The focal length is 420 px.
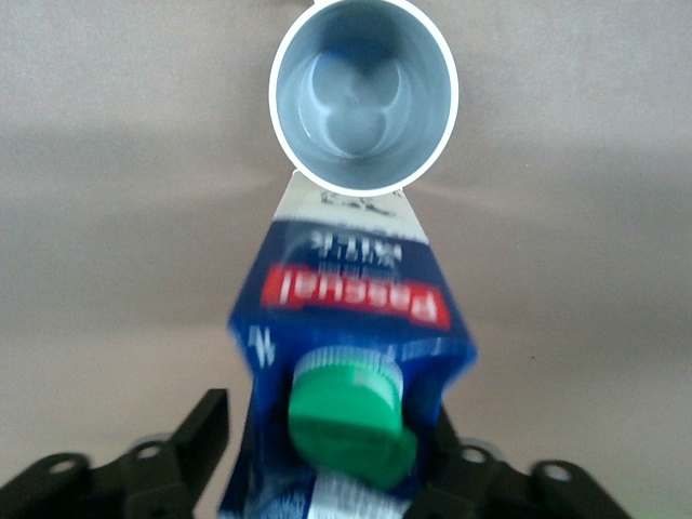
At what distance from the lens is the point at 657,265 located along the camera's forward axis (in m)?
0.315

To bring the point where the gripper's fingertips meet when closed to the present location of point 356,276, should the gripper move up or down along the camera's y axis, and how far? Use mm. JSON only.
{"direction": "up", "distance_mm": 59}

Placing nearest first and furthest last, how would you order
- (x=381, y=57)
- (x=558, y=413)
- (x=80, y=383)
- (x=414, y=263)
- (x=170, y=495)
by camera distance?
(x=170, y=495), (x=414, y=263), (x=381, y=57), (x=80, y=383), (x=558, y=413)

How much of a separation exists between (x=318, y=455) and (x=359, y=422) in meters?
0.015

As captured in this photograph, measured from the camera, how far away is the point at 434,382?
4.42 inches

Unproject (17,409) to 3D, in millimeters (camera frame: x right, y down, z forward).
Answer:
(-278, 122, 349)

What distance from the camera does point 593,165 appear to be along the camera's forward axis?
287 mm

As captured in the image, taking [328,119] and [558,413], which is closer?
[328,119]

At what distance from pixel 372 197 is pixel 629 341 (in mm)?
278

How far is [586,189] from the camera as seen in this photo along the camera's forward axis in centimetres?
29.3

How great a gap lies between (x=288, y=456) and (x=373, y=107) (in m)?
0.220

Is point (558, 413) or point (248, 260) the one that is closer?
point (248, 260)

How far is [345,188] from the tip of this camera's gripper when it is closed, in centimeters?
9.8

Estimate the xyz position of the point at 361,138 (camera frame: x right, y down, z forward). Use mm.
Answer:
(8, -82, 274)

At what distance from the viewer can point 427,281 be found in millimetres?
135

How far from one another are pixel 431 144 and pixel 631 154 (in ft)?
0.585

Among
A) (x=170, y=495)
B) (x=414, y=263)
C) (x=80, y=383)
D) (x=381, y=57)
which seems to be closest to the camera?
(x=170, y=495)

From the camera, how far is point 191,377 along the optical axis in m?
0.341

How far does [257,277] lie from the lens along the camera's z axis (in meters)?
0.129

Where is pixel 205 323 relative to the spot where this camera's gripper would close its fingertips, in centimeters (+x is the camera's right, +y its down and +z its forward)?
(-10.1, -1.6, 16.0)

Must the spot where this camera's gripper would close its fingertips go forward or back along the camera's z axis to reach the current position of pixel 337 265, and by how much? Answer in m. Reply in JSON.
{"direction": "back", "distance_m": 0.032}

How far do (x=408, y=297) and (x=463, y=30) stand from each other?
20.9 cm

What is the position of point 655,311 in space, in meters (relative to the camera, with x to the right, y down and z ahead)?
(0.243, 0.038, 0.329)

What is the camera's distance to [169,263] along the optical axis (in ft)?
1.002

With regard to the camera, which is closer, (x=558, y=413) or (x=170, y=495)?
(x=170, y=495)

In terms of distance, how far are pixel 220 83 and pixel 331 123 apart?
0.074m

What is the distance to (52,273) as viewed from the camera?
0.306m
